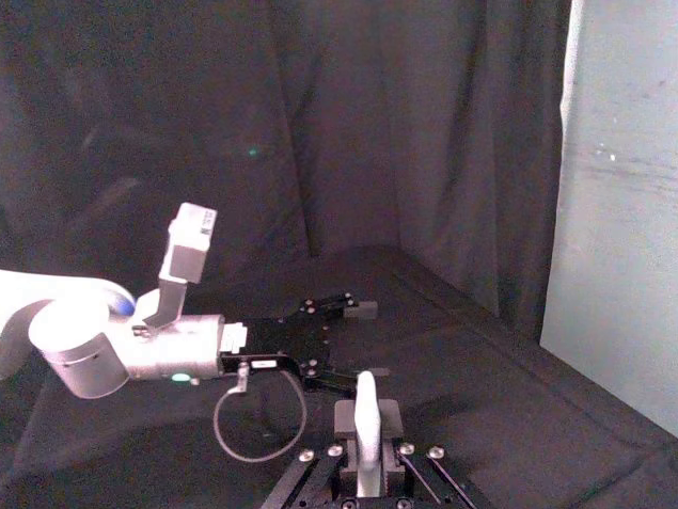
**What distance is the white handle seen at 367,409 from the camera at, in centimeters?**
14.2 centimeters

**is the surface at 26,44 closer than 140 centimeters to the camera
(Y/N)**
Y

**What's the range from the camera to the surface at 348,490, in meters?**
0.125 meters

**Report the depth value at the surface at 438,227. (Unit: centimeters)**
88.0 centimeters

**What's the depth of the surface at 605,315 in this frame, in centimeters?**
78.5 centimeters

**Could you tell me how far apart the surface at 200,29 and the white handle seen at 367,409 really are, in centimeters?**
69.7 centimeters

